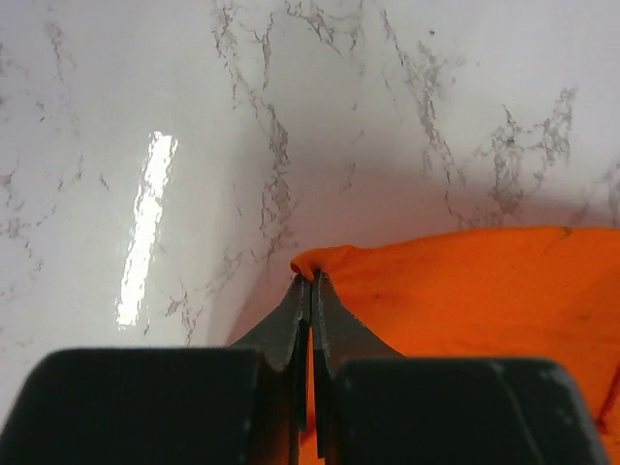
- The spot at pixel (148, 310) closer than the spot at pixel (88, 102)?
- No
- Estimate the camera's range to the spot at pixel (503, 152). (in cm)
- About 25.4 centimetres
- Now find how far the spot at pixel (148, 310) is from the spot at pixel (438, 93). (in cm)
- About 22.1 centimetres
- How far from the camera would you say the spot at pixel (438, 93) is, in cm?
- About 23.2 centimetres
